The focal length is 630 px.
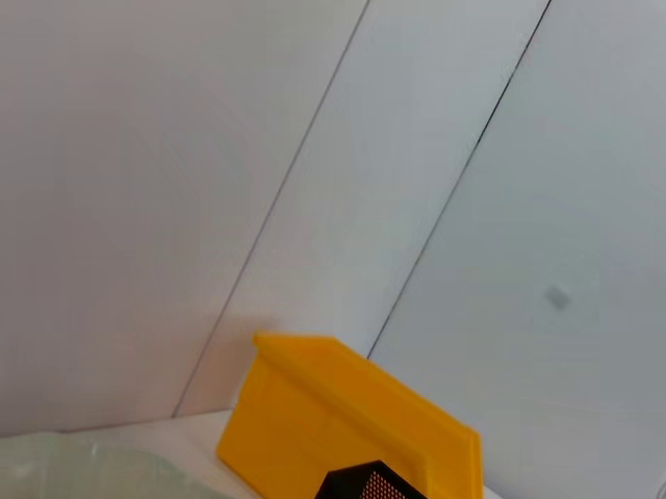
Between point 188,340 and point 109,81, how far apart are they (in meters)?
0.259

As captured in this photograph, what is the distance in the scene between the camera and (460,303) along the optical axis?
2.969ft

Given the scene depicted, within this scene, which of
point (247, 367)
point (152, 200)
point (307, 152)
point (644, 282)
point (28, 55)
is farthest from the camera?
point (644, 282)

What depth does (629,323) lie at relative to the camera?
81.5 centimetres

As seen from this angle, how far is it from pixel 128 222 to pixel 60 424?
172mm

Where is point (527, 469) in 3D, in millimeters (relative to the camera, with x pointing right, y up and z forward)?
(267, -290, 850)

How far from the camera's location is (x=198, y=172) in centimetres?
49.1

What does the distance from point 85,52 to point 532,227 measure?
0.657 metres

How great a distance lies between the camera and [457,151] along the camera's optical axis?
0.870 meters

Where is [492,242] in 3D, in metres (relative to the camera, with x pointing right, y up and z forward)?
(0.234, 0.013, 0.892)

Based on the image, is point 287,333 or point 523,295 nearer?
point 287,333

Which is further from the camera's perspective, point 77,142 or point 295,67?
point 295,67

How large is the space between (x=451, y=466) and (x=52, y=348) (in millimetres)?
359

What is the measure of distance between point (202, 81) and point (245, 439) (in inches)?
12.03

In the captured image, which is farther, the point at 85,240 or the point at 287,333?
the point at 287,333

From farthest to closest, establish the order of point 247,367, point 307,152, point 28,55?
1. point 247,367
2. point 307,152
3. point 28,55

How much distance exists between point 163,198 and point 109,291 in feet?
0.264

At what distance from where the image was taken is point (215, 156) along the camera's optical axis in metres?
0.499

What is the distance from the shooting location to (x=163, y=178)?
1.530ft

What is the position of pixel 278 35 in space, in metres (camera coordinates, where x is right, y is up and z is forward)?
(-0.037, 0.168, 0.495)

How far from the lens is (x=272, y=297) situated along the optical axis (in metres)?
0.654

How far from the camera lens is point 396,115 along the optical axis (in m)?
0.693

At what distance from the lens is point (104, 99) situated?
1.309ft
